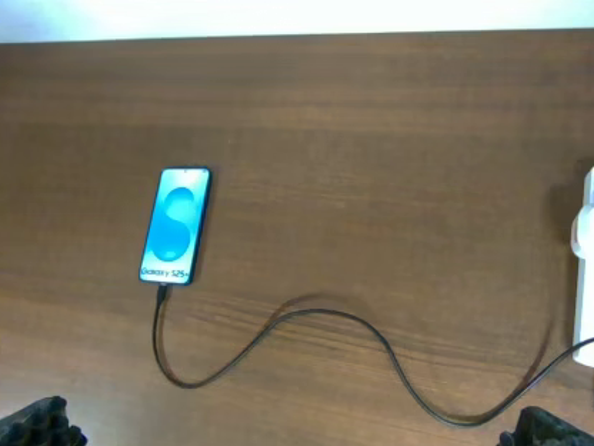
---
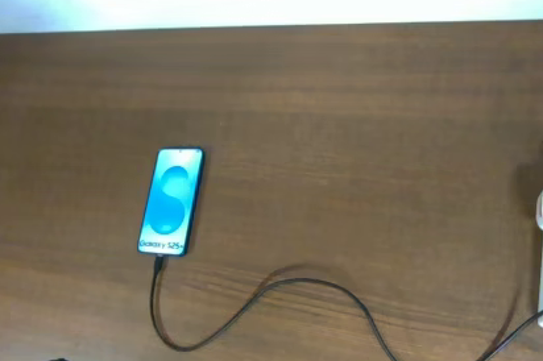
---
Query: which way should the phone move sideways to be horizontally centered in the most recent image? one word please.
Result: right
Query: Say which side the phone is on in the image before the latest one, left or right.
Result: left
